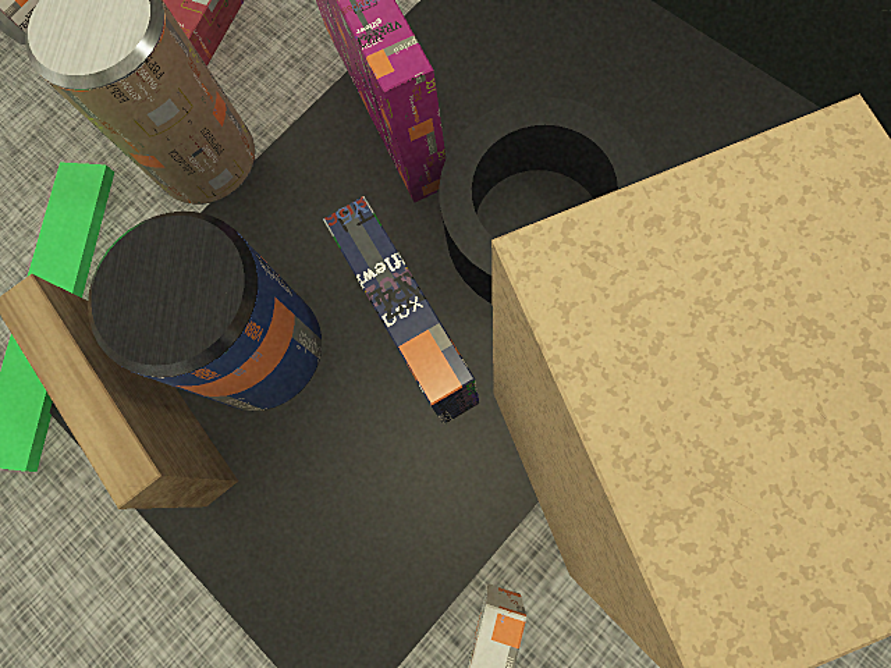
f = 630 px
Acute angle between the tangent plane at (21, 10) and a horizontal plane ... 83°
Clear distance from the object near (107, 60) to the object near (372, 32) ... 0.074m
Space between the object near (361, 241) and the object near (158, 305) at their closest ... 0.033m
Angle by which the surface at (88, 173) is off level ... 0°
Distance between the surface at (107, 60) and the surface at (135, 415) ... 0.160m
